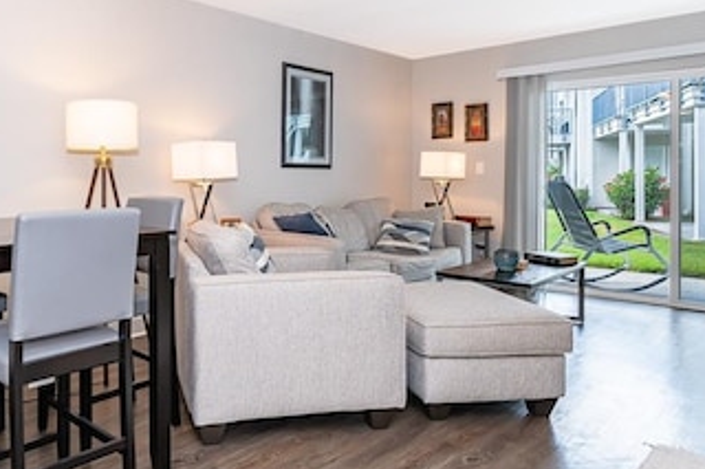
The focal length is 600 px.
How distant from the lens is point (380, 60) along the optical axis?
629 cm

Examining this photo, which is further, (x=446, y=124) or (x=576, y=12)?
(x=446, y=124)

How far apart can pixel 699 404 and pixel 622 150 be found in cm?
309

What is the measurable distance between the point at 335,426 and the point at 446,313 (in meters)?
0.71

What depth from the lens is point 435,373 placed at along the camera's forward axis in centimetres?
285

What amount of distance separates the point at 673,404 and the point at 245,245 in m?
2.19

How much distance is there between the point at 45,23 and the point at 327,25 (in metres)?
2.54

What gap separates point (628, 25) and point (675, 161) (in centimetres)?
120

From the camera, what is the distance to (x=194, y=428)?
258 cm

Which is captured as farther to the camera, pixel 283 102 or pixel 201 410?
pixel 283 102

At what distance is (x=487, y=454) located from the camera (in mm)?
2628

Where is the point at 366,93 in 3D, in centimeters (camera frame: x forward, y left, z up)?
(610, -10, 141)

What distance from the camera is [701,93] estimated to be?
5.55m

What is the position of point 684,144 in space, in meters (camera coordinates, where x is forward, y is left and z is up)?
(5.64, -2.61, 0.77)

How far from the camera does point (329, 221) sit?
201 inches

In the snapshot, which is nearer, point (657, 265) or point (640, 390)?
point (640, 390)

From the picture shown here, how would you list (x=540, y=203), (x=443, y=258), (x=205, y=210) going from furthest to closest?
(x=540, y=203), (x=443, y=258), (x=205, y=210)

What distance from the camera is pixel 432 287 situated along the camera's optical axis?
3.48 metres

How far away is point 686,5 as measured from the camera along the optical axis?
203 inches

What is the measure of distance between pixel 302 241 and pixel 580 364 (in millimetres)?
1789

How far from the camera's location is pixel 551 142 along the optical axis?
6272 mm

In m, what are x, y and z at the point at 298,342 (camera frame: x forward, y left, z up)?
(2.54, 0.24, -0.44)

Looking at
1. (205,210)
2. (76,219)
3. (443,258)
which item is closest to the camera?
(76,219)
